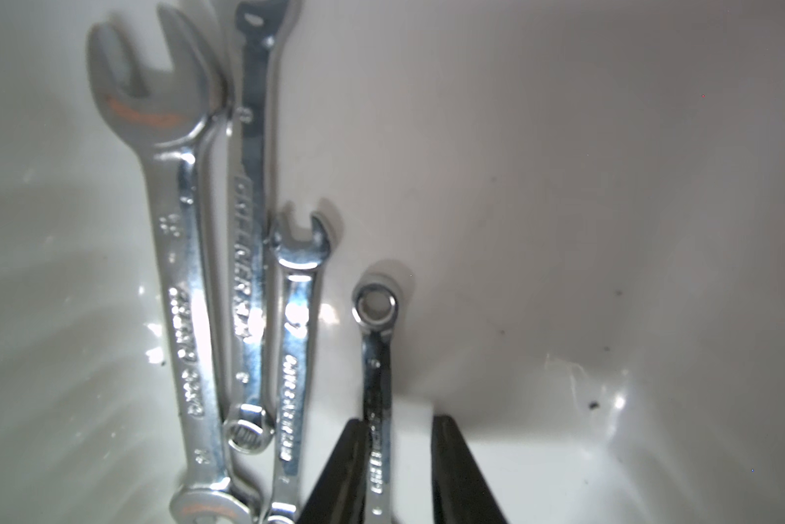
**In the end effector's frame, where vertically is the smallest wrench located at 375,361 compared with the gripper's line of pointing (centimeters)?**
up 2.6 cm

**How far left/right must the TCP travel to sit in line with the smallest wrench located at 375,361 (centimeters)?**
left 0.5 cm

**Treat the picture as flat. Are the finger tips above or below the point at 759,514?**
above

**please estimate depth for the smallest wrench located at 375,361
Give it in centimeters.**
8.3 cm

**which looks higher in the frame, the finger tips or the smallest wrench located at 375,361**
the smallest wrench located at 375,361

